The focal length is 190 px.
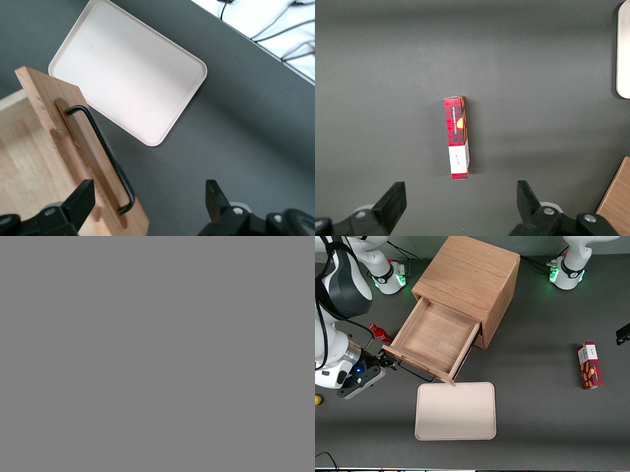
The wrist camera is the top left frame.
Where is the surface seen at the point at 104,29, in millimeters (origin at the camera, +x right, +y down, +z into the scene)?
(-153, -250, 528)

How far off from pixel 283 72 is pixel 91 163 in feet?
1.713

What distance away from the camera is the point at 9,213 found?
335mm

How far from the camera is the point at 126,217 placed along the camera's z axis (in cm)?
28.8

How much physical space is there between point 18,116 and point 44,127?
123mm

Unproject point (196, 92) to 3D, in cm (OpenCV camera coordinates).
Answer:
(10.0, -7.0, 51.8)

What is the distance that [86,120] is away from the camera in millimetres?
301

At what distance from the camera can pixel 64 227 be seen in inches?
3.10

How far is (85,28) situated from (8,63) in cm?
24.9

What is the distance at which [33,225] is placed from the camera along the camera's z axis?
9.3 cm

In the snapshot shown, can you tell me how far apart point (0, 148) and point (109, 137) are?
24.6 centimetres

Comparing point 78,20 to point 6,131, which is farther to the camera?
point 78,20

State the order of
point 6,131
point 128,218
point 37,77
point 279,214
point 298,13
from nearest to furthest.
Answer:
point 279,214, point 37,77, point 128,218, point 6,131, point 298,13

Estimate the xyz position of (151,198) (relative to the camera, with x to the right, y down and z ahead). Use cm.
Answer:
(-2.4, 22.7, 53.2)

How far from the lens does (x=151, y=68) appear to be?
52.3 cm

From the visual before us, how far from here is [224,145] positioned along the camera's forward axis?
516mm

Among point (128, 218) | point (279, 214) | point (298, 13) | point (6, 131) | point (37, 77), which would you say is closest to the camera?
point (279, 214)

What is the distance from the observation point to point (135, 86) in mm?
526

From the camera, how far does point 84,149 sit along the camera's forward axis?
0.847 feet

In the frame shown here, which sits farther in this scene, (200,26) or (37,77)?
(200,26)

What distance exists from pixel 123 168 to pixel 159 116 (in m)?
0.179

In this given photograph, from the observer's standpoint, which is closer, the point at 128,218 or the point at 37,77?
the point at 37,77

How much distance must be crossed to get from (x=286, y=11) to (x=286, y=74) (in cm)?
16.8
